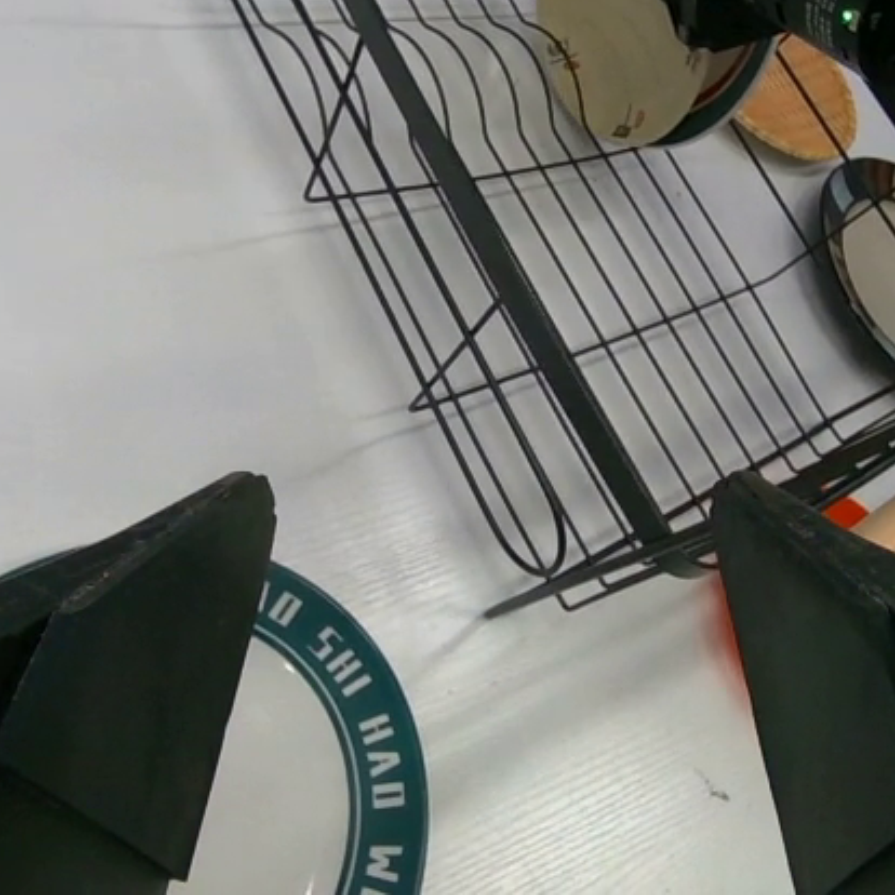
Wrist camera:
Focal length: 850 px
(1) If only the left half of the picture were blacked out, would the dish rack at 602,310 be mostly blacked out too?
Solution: no
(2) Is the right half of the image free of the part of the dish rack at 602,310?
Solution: no
